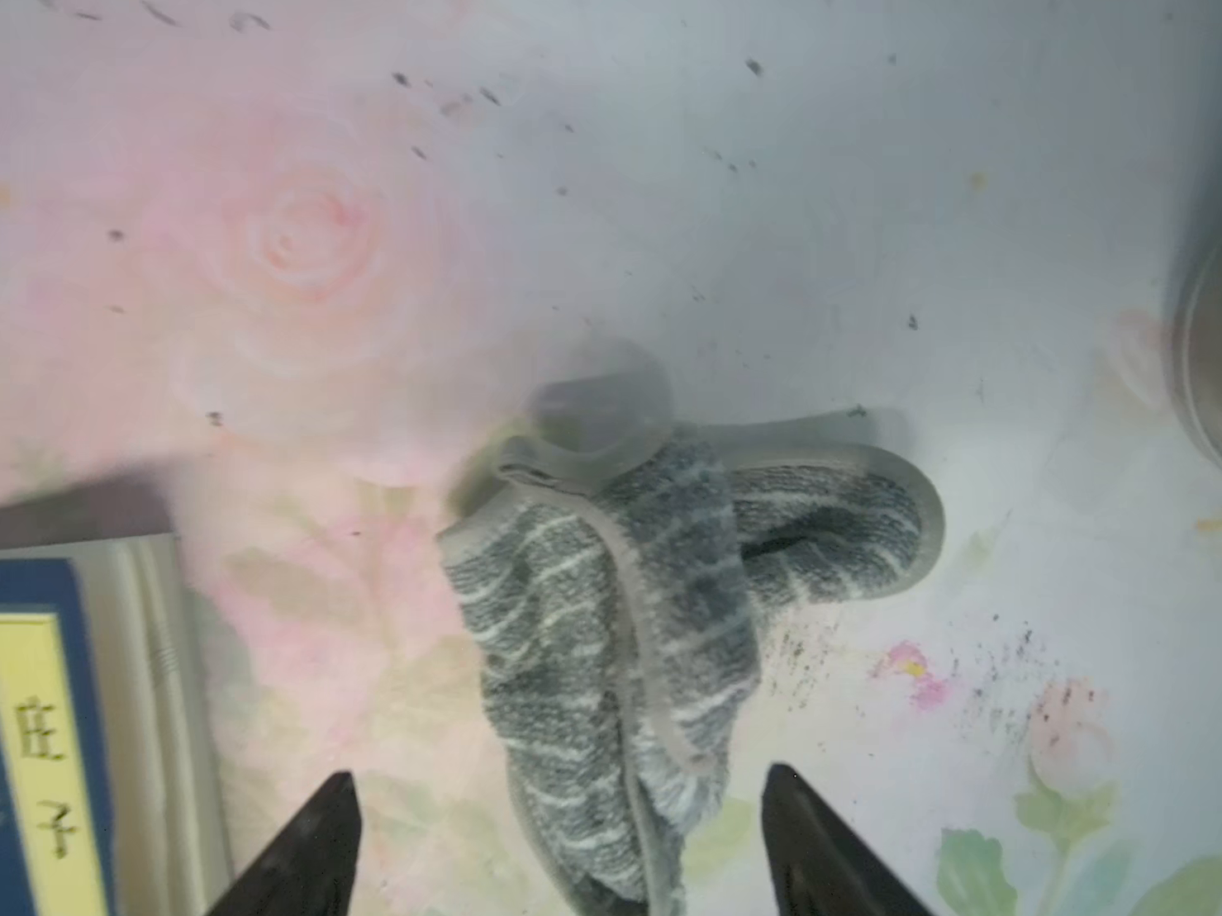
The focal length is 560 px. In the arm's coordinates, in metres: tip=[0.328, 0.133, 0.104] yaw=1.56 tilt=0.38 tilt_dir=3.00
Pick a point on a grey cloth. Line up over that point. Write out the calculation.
Grey cloth: pixel (624, 571)
Where the gripper would land: (541, 617)
Gap right in the image ≈ 0.021 m
Gap up in the image ≈ 0.019 m
Image right, in the arm's axes = (cos(yaw), sin(yaw)) = (cos(1.56), sin(1.56)) = (0.011, 1.000)
Image up, in the arm's axes = (-sin(yaw), cos(yaw)) = (-1.000, 0.011)
Move = gap right × image right + gap up × image up = 0.021 × (0.011, 1.000) + 0.019 × (-1.000, 0.011) = (-0.019, 0.021) m
New position = tip + move = (0.328, 0.133) + (-0.019, 0.021) = (0.309, 0.154) m
Length of the move = √((-0.019)² + 0.021²) = 0.028 m
Lined up before moving (within 0.02 m)? 0.028 ≥ 0.02, so no
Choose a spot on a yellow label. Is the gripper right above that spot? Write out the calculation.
Yellow label: pixel (18, 636)
Where the gripper would land: (541, 617)
Gap right in the image ≈ -0.146 m
Gap up in the image ≈ 0.000 m
Image right, in the arm's axes = (cos(yaw), sin(yaw)) = (cos(1.56), sin(1.56)) = (0.011, 1.000)
Image up, in the arm's axes = (-sin(yaw), cos(yaw)) = (-1.000, 0.011)
Move = gap right × image right + gap up × image up = -0.146 × (0.011, 1.000) + 0.000 × (-1.000, 0.011) = (-0.002, -0.146) m
New position = tip + move = (0.328, 0.133) + (-0.002, -0.146) = (0.326, -0.013) m
Length of the move = √((-0.002)² + (-0.146)²) = 0.146 m
Lined up (within 0.02 m)? 0.146 ≥ 0.02, so no
